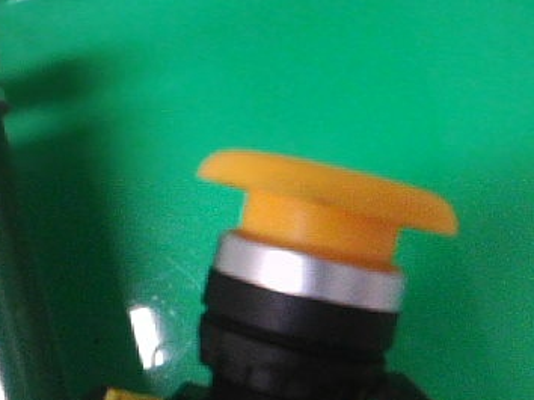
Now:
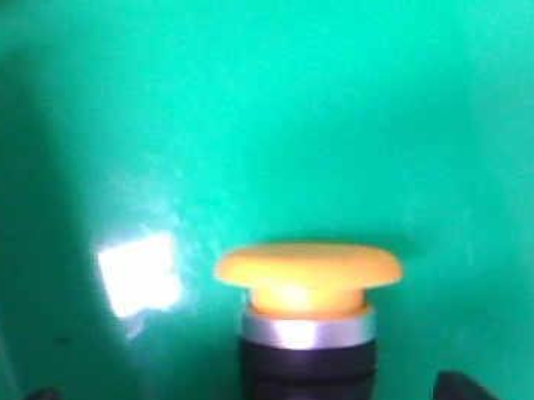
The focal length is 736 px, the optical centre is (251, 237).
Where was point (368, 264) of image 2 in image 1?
moved
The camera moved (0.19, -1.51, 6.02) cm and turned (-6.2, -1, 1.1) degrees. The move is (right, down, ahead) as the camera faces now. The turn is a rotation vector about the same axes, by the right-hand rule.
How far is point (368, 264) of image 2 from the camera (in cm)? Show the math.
Match in image 1: it moved, so can't triangulate
Depth by eye ≈ 14.1 cm
